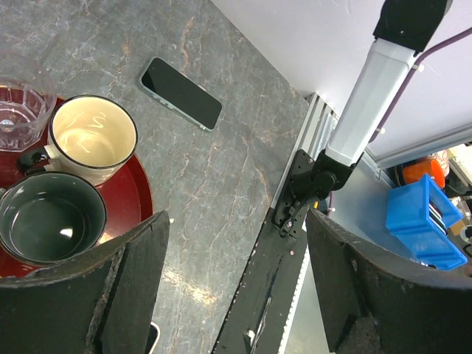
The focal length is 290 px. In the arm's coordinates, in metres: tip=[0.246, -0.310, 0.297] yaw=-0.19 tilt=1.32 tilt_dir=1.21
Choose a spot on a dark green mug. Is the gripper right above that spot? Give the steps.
Dark green mug: pixel (53, 212)
Going straight down, the gripper lands at: (116, 263)
Gap right in the image ≈ -0.083 m
Gap up in the image ≈ 0.051 m
Image right, in the arm's axes = (cos(yaw), sin(yaw)) = (cos(-0.19), sin(-0.19)) = (0.982, -0.189)
Image up, in the arm's axes = (-sin(yaw), cos(yaw)) = (0.189, 0.982)
Move = gap right × image right + gap up × image up = -0.083 × (0.982, -0.189) + 0.051 × (0.189, 0.982) = (-0.072, 0.066) m
New position = tip + move = (0.246, -0.310) + (-0.072, 0.066) = (0.174, -0.244) m
Length of the move = √((-0.072)² + 0.066²) = 0.098 m
Lined up (within 0.02 m)? 0.098 ≥ 0.02, so no
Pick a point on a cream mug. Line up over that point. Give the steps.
Cream mug: pixel (92, 136)
Going straight down, the gripper lands at: (116, 263)
Gap right in the image ≈ -0.060 m
Gap up in the image ≈ 0.154 m
Image right, in the arm's axes = (cos(yaw), sin(yaw)) = (cos(-0.19), sin(-0.19)) = (0.982, -0.189)
Image up, in the arm's axes = (-sin(yaw), cos(yaw)) = (0.189, 0.982)
Move = gap right × image right + gap up × image up = -0.060 × (0.982, -0.189) + 0.154 × (0.189, 0.982) = (-0.030, 0.163) m
New position = tip + move = (0.246, -0.310) + (-0.030, 0.163) = (0.216, -0.147) m
Length of the move = √((-0.030)² + 0.163²) = 0.166 m
Lined up before moving (within 0.02 m)? 0.166 ≥ 0.02, so no
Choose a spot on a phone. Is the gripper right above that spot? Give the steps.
Phone: pixel (169, 86)
Going straight down, the gripper lands at: (116, 263)
Gap right in the image ≈ 0.038 m
Gap up in the image ≈ 0.290 m
Image right, in the arm's axes = (cos(yaw), sin(yaw)) = (cos(-0.19), sin(-0.19)) = (0.982, -0.189)
Image up, in the arm's axes = (-sin(yaw), cos(yaw)) = (0.189, 0.982)
Move = gap right × image right + gap up × image up = 0.038 × (0.982, -0.189) + 0.290 × (0.189, 0.982) = (0.092, 0.278) m
New position = tip + move = (0.246, -0.310) + (0.092, 0.278) = (0.338, -0.032) m
Length of the move = √(0.092² + 0.278²) = 0.293 m
Lined up (within 0.02 m)? 0.293 ≥ 0.02, so no
